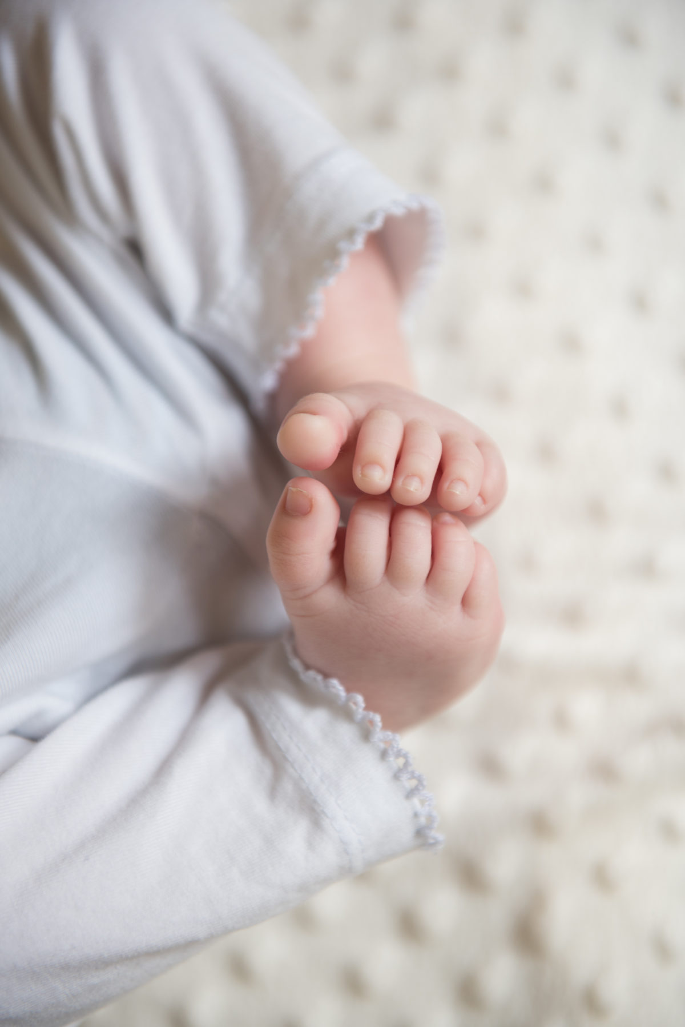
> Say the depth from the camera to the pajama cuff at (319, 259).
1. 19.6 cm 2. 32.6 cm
1.
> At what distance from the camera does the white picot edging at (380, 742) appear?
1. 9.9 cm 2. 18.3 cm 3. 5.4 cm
2.
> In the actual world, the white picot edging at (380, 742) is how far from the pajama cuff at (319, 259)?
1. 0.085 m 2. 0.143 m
1.
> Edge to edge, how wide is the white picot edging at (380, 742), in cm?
0.4 cm
